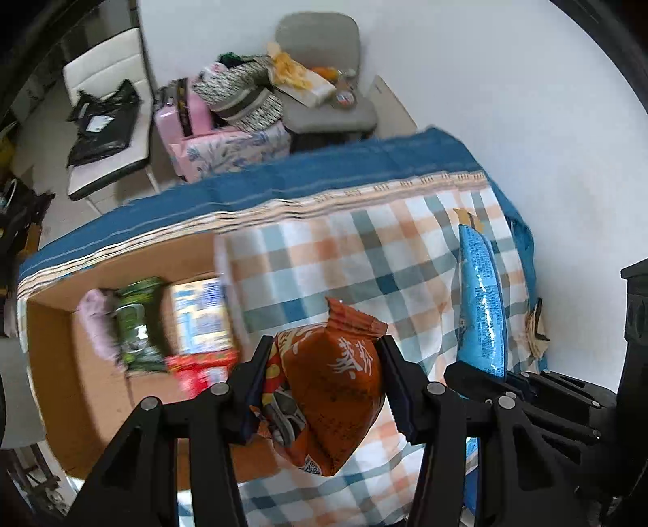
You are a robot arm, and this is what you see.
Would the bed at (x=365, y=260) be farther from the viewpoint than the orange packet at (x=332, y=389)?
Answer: Yes.
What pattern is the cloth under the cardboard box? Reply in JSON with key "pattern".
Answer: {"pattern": "checked"}
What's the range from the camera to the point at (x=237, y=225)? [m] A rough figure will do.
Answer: 0.35 m.
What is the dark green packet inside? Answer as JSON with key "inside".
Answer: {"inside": "cardboard box"}
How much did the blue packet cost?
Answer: Can't tell from the photo.
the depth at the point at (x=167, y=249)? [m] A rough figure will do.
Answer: 0.23 m.
